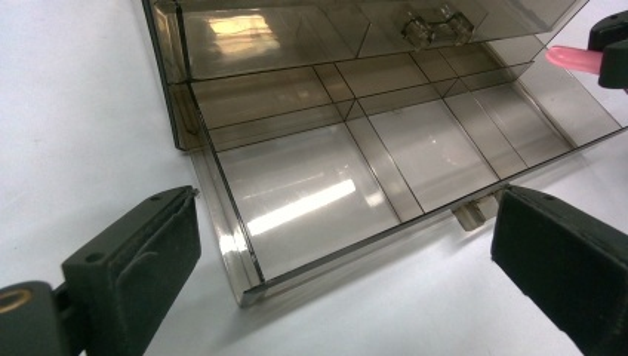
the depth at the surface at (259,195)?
141 mm.
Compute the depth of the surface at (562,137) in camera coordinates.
212 mm.
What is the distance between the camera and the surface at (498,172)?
The depth is 182 mm.
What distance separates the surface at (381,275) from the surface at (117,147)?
roughly 125 mm
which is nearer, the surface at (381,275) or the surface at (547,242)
The surface at (547,242) is nearer.
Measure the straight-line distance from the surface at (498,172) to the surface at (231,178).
My estimate is 146 mm.
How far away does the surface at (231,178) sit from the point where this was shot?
Its depth is about 142 mm.
